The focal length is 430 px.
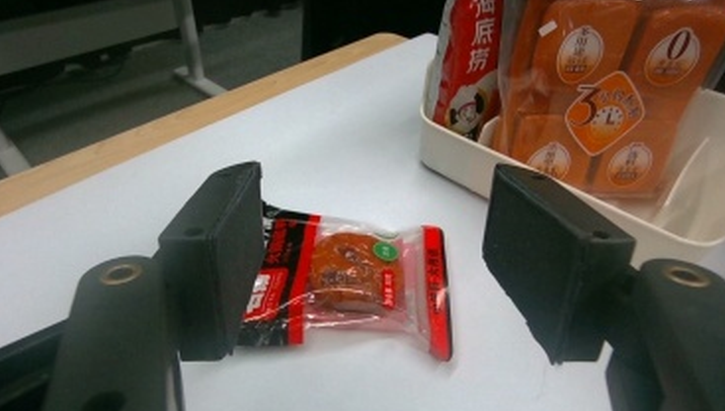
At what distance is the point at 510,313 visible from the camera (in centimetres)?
27.6

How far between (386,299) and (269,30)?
2.44 meters

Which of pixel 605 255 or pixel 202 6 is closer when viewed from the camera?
pixel 605 255

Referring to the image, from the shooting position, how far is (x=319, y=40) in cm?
153.2

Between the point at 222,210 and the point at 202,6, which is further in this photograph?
the point at 202,6

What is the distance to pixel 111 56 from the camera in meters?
1.90

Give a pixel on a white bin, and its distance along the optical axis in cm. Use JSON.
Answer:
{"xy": [710, 186], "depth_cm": 35.2}

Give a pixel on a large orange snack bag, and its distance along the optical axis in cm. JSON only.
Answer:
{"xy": [609, 87], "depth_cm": 30.6}

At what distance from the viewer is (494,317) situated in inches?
10.71

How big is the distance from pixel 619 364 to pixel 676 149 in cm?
36.2

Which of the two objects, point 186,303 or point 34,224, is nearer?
point 186,303

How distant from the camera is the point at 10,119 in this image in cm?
154.4

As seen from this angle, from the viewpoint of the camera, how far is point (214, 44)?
2185mm

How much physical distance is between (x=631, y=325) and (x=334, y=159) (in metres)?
0.33

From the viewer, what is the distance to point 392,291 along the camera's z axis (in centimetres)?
25.3

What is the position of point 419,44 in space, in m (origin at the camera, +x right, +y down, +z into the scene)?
(0.081, -0.230, 0.618)

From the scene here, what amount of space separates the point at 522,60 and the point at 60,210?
352mm

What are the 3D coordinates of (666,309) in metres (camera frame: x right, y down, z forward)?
(0.045, 0.015, 0.064)

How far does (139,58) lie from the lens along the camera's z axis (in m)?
2.02
